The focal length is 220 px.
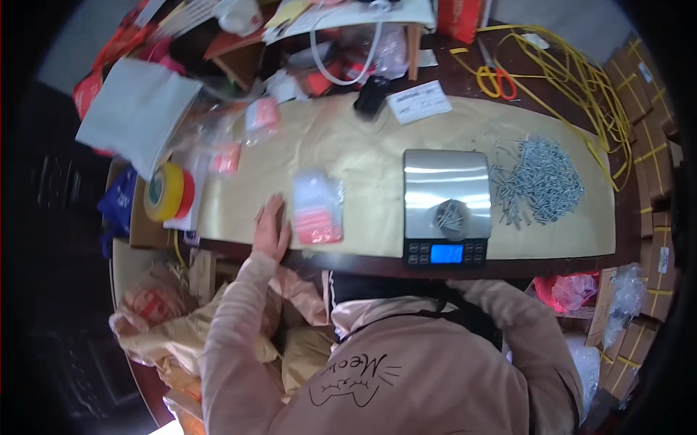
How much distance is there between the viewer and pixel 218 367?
21.1 cm

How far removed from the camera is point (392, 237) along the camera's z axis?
0.417 meters

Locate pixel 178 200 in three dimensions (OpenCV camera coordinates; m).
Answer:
(-0.388, -0.036, 0.396)

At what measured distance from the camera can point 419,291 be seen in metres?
0.451

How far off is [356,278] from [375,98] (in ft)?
1.347

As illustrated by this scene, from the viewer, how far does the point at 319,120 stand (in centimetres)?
46.8

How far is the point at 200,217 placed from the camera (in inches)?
19.03

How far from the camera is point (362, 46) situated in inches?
17.64

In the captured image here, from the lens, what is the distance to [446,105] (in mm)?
416

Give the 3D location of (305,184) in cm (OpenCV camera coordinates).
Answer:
(-8.8, -6.3, 44.3)

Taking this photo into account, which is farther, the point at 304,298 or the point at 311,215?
the point at 304,298

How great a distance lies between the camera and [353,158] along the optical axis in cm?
44.7

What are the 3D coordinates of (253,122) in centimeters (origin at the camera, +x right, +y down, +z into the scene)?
(-23.5, -22.9, 47.6)

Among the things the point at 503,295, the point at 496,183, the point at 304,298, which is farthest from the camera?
the point at 304,298

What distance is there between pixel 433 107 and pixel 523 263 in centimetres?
38.7

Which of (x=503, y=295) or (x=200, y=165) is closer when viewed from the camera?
(x=503, y=295)

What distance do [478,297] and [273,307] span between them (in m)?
0.767

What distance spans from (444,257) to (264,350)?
2.056ft

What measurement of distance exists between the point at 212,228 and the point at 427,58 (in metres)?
0.692

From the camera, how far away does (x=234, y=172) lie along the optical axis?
1.600 ft

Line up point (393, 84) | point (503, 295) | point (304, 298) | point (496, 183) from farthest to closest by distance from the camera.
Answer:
point (304, 298), point (393, 84), point (496, 183), point (503, 295)

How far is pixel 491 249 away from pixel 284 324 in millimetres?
878

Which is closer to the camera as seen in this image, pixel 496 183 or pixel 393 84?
pixel 496 183
